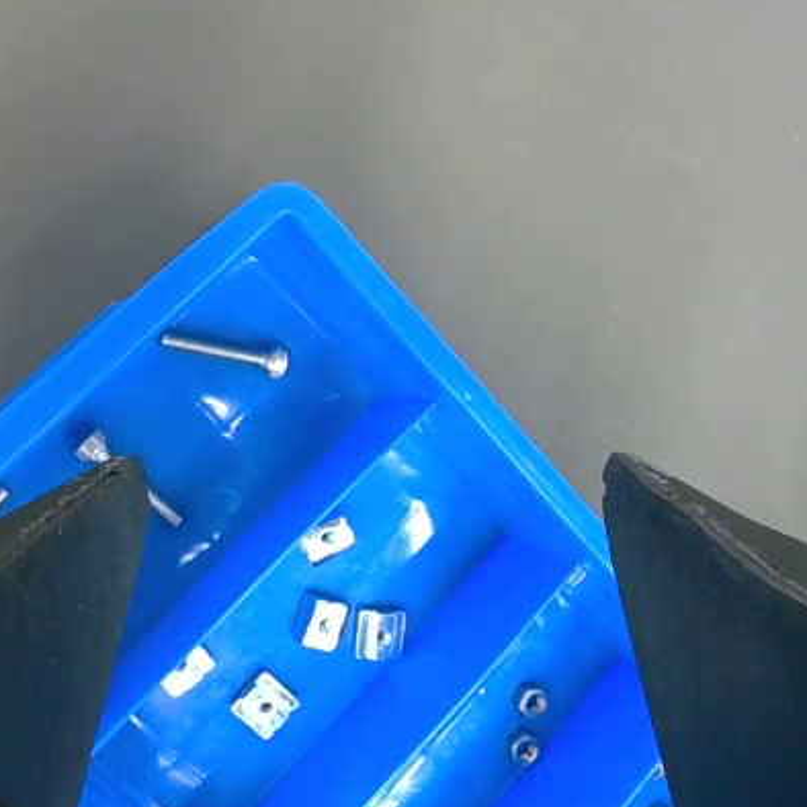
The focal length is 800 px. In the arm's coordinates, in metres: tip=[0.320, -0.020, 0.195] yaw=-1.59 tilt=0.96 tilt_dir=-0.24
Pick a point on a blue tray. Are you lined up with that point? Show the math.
Blue tray: at (381, 443)
Where the gripper would land if it went straight down: (243, 443)
Offset right in the picture ≈ 0.042 m
Offset up in the picture ≈ 0.001 m
Picture right, in the arm's axes = (cos(yaw), sin(yaw)) = (cos(-1.59), sin(-1.59)) = (-0.019, -1.000)
Picture up, in the arm's axes = (-sin(yaw), cos(yaw)) = (1.000, -0.019)
Move = offset right × picture right + offset up × picture up = 0.042 × (-0.019, -1.000) + 0.001 × (1.000, -0.019) = (0.000, -0.042) m
New position = tip + move = (0.320, -0.020) + (0.000, -0.042) = (0.320, -0.062) m
Length of the move = √(0.000² + (-0.042)²) = 0.042 m
Lined up (within 0.02 m)? 0.042 ≥ 0.02, so no
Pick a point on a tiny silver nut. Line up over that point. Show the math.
Tiny silver nut: at (531, 699)
Where the gripper would land if it went straight down: (243, 443)
Offset right in the picture ≈ 0.128 m
Offset up in the picture ≈ -0.115 m
Picture right, in the arm's axes = (cos(yaw), sin(yaw)) = (cos(-1.59), sin(-1.59)) = (-0.019, -1.000)
Picture up, in the arm's axes = (-sin(yaw), cos(yaw)) = (1.000, -0.019)
Move = offset right × picture right + offset up × picture up = 0.128 × (-0.019, -1.000) + (-0.115) × (1.000, -0.019) = (-0.117, -0.126) m
New position = tip + move = (0.320, -0.020) + (-0.117, -0.126) = (0.203, -0.146) m
Length of the move = √((-0.117)² + (-0.126)²) = 0.172 m
Lined up already (within 0.02 m)? 0.172 ≥ 0.02, so no
